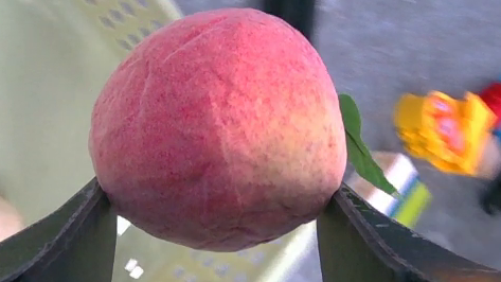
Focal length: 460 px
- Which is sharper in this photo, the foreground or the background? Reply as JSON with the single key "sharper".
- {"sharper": "foreground"}
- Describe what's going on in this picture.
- A large pinkish-red fruit, which looks like a peach, is held close to the camera between dark gripper fingers, with a green leaf beside it. Behind it are a pale container with holes along its edges and a grey surface with a few blurry, brightly coloured objects, including a yellow and orange one on the right.
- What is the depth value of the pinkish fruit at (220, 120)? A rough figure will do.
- around 4 in
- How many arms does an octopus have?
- An octopus has eight arms.
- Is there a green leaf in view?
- Yes, a green leaf is in view.
